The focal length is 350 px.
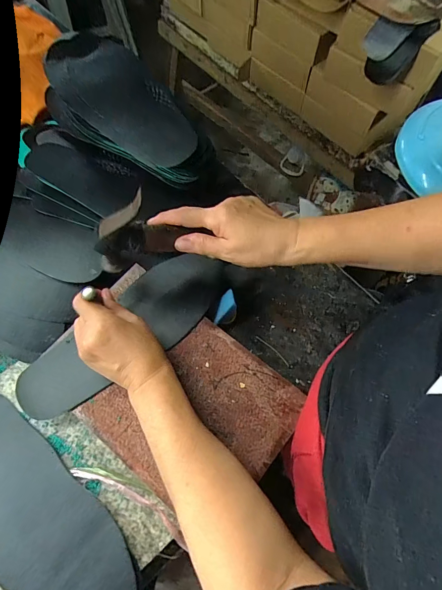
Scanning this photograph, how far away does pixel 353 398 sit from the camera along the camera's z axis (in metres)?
0.295

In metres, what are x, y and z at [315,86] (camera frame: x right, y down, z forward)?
(0.242, -0.533, 0.884)

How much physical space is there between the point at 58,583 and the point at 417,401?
37.3 cm

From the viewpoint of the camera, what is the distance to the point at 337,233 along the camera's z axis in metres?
0.322

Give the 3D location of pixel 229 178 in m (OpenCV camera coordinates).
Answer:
(0.014, -0.178, 0.531)

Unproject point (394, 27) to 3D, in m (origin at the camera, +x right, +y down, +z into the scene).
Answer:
(0.324, -0.500, 0.648)

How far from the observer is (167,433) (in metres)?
0.314

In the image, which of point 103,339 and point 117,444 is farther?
point 117,444

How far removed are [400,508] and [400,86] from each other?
826mm

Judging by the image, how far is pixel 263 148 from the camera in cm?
120.5

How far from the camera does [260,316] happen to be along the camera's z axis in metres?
0.471

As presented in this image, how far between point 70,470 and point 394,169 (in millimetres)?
740

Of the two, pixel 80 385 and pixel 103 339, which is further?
pixel 80 385

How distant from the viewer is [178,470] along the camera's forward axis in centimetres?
29.8

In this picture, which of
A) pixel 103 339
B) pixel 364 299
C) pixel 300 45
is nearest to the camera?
pixel 103 339

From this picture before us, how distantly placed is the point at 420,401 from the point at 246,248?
7.51 inches

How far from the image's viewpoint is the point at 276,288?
19.14 inches

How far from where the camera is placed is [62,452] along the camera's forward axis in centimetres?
38.9

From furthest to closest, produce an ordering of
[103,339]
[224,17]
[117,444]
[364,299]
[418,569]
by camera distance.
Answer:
1. [224,17]
2. [364,299]
3. [117,444]
4. [103,339]
5. [418,569]

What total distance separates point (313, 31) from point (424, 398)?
0.895 m

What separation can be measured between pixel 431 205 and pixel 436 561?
0.268 m

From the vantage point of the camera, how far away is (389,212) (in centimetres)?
32.1

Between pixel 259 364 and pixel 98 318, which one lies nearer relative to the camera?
pixel 98 318
